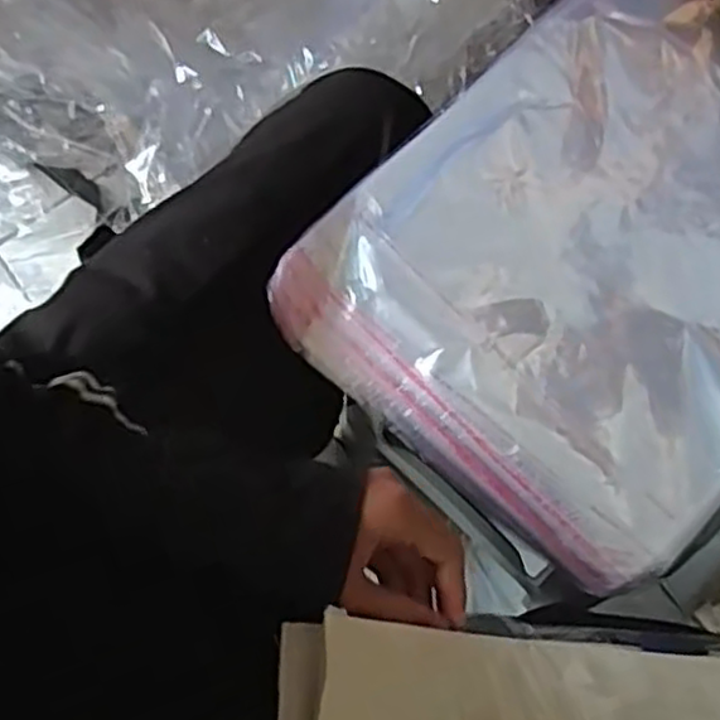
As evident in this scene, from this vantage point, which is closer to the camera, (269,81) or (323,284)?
(323,284)

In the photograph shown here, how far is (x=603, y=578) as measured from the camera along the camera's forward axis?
0.460m

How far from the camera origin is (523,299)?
1.622 feet

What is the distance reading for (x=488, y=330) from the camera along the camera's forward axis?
0.490 metres

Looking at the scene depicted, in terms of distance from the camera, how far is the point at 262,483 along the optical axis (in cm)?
41.4

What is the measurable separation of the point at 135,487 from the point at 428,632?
0.512 feet

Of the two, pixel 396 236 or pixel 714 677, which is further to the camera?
pixel 396 236

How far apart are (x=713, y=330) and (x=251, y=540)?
29.3 cm

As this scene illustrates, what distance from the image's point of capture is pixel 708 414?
45.9 cm

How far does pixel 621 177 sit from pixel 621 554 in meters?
0.234

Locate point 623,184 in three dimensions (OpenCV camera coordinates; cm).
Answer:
(16.7, -11.0, 51.0)

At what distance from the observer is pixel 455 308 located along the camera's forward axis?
0.496 m

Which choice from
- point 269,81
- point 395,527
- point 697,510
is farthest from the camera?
point 269,81

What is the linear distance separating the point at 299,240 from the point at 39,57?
334mm

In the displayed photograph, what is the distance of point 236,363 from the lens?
43.8 cm

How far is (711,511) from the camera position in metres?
0.444

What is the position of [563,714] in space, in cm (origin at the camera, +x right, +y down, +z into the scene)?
(10.2, 17.8, 39.7)

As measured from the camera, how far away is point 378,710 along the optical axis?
1.215ft

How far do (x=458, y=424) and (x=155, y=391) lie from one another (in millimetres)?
173

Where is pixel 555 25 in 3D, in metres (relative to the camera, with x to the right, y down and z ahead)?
(0.129, -0.218, 0.538)

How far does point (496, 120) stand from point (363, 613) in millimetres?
319

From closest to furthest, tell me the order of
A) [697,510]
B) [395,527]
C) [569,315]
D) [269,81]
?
1. [395,527]
2. [697,510]
3. [569,315]
4. [269,81]

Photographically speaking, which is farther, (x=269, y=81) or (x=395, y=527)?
(x=269, y=81)
